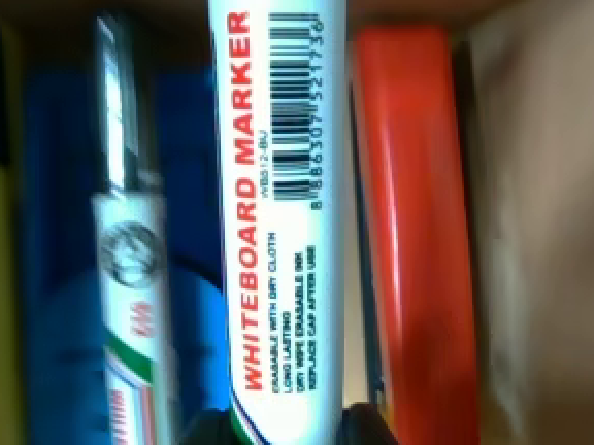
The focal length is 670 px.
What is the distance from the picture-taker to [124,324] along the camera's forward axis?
14.3 centimetres

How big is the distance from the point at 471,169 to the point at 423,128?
0.074ft

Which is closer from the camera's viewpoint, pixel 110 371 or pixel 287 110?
pixel 287 110

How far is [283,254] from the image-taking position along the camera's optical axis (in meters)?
0.075

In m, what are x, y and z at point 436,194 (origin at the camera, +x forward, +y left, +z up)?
(0.157, -0.033, 0.007)

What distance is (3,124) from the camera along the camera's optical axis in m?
0.155

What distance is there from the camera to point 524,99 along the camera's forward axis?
14.2cm

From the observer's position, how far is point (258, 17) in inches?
2.70

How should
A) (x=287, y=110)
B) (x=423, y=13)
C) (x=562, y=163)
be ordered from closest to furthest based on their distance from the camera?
(x=287, y=110) < (x=562, y=163) < (x=423, y=13)

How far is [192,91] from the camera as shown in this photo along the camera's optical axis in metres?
0.162

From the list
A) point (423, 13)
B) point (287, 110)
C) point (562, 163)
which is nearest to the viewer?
point (287, 110)

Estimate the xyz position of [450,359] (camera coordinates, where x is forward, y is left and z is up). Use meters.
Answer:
(0.157, -0.036, -0.032)

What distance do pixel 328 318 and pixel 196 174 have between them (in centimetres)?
8.9

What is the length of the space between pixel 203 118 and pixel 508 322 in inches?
3.45

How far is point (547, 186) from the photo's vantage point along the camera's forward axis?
0.137 meters

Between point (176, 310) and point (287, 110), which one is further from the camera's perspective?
point (176, 310)

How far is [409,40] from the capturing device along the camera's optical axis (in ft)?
0.517

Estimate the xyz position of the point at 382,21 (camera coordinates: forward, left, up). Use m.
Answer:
(0.156, -0.020, 0.047)

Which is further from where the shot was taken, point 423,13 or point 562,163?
point 423,13

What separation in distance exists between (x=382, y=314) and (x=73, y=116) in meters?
0.086

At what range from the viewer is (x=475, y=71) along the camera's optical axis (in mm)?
163
